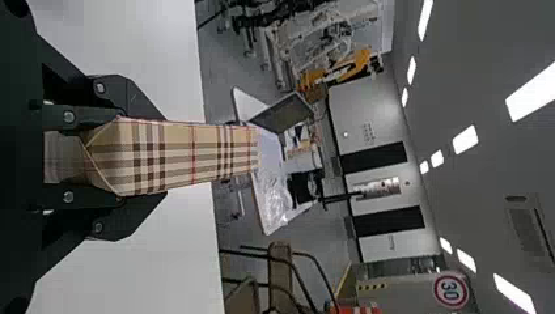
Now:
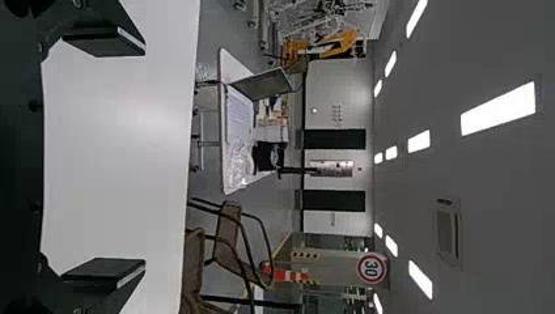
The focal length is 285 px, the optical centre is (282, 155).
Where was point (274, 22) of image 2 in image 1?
[286, 61]
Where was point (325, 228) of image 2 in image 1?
[386, 253]
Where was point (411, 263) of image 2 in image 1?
[497, 277]
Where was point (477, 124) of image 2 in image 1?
[528, 106]
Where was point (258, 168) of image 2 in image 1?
[297, 201]
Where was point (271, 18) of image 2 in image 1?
[282, 58]
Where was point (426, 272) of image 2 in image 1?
[518, 285]
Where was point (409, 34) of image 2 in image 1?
[422, 36]
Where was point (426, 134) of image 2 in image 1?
[470, 129]
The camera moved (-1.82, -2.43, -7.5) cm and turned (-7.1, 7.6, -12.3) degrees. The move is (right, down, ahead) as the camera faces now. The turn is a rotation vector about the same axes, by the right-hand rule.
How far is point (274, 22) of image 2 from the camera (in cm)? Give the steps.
Same point in image 1: (286, 61)
Lens distortion: small
Corrected for the turn = (286, 61) rotated by (7.1, -7.6, 12.3) degrees = (273, 19)
Shift in y = 19 − 22 = -3 px, too small to triangulate
Estimated depth ≈ 511.3 cm
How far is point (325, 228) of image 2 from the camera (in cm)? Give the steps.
Same point in image 1: (386, 253)
Lens distortion: small
Corrected for the turn = (386, 253) rotated by (7.1, -7.6, 12.3) degrees = (324, 227)
Shift in x = 324 − 325 = -1 px, too small to triangulate
Estimated depth ≈ 1000.7 cm
